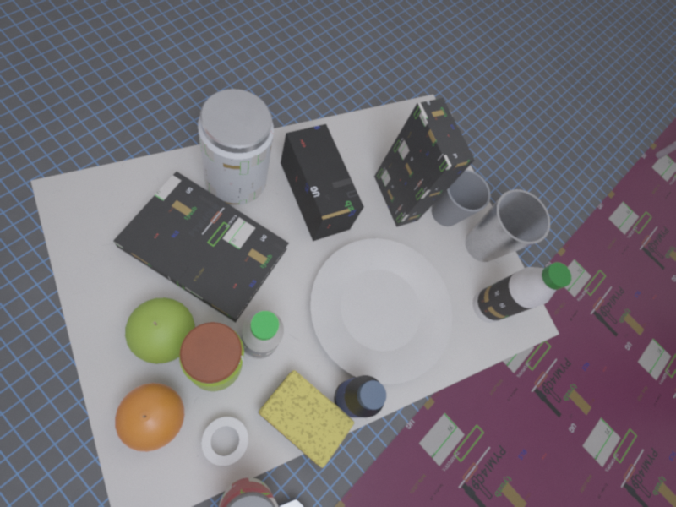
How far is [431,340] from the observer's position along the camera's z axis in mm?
618

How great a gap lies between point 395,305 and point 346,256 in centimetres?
9.8

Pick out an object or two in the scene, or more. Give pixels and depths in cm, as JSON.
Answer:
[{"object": "cup", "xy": [466, 196], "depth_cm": 68.5}, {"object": "sponge", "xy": [307, 418], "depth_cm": 52.6}, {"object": "jar", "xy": [235, 144], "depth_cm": 50.1}, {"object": "bottle", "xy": [520, 291], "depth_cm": 55.5}]

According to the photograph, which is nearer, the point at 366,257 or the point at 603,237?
the point at 366,257

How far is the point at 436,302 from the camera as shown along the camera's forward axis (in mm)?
639

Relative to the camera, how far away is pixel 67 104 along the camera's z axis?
632 millimetres

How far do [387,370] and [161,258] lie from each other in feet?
1.062

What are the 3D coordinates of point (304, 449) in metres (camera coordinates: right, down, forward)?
(-0.038, 0.225, 0.514)

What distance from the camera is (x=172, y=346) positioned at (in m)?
0.497

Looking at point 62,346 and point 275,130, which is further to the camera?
point 275,130

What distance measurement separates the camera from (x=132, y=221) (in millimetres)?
571

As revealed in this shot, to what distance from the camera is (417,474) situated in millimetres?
1252

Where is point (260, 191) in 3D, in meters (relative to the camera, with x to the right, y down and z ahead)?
(-0.109, -0.088, 0.631)

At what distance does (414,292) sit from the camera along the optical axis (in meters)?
0.645

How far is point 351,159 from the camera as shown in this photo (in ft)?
2.306

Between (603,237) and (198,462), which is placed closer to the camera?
(198,462)

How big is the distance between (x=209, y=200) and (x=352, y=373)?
29.8 cm

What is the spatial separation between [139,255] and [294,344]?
0.225 meters
